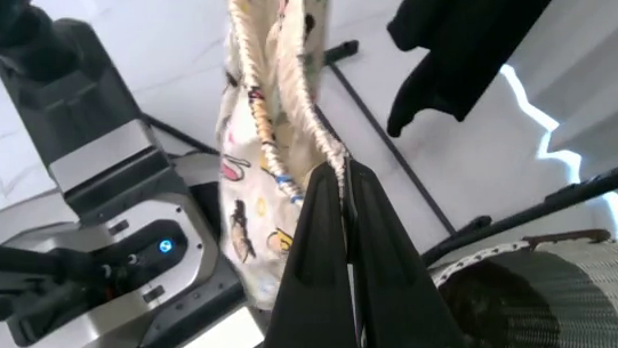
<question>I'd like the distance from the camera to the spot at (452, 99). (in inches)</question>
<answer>Its depth is about 29.7 inches.</answer>
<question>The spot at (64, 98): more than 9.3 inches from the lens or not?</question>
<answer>yes</answer>
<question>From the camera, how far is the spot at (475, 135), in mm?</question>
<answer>Depth: 1235 millimeters.</answer>
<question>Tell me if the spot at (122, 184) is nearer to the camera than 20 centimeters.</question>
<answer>no</answer>
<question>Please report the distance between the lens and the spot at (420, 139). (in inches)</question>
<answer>47.1 inches, roughly.</answer>
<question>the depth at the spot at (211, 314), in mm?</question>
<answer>About 481 millimeters from the camera.</answer>
